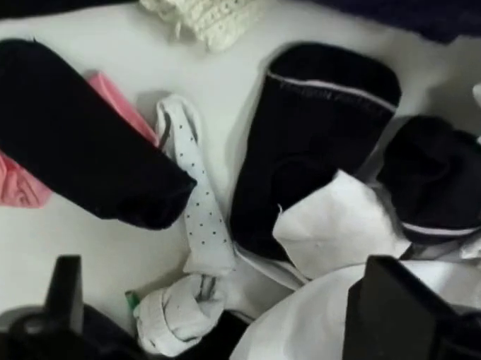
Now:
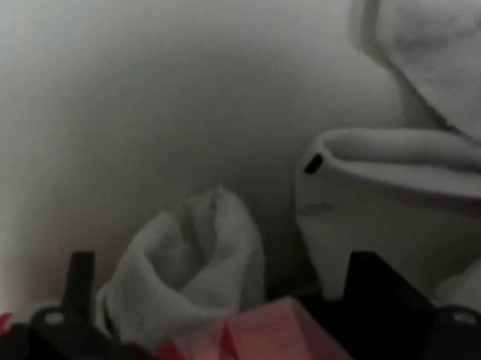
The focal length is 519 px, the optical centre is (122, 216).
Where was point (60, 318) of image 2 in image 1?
on the gripper
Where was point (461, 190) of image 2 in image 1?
[280, 277]
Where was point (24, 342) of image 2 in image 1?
on the gripper
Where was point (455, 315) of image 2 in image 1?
on the gripper
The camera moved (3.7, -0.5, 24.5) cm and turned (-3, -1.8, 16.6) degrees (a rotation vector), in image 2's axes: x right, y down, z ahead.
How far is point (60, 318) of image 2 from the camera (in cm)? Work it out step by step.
In image 1: it moves with the camera, so can't triangulate
Depth ≈ 11.8 cm
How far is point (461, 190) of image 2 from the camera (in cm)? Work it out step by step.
In image 1: (280, 277)
Lens distortion: small
Corrected for the turn = (280, 277) rotated by (3, 1.8, -16.6) degrees = (304, 200)
Disparity in x = 304 - 461 = -157 px
Pixels from centre = 304 - 122 = 182 px
Depth = (focal length · move right - pixels from centre · move ahead) / disparity = (519 · 3.7 - 182 · 24.5) / (-157) = (1920.3 - 4459) / (-157) = -2538.7 / (-157) = 16.2 cm
